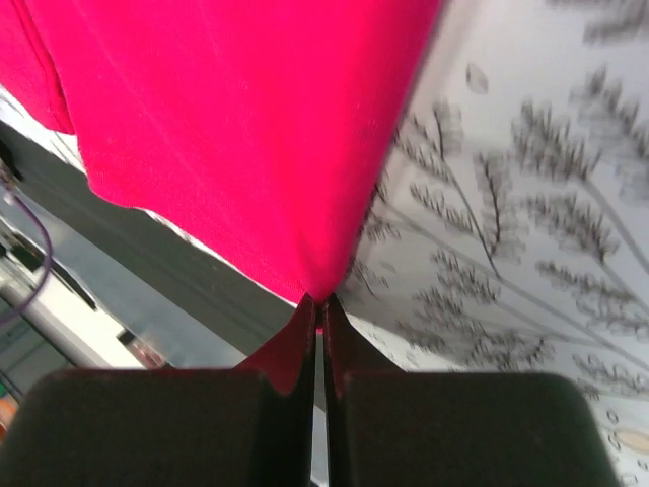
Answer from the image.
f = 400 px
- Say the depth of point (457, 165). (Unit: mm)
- Its depth is about 79 mm.
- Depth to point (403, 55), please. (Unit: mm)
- It's roughly 69 mm from the lens.
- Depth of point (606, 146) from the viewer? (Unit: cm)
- I'd say 6.0 cm.
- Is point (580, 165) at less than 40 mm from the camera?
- No.
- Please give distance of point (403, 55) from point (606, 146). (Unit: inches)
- Approximately 1.4 in.
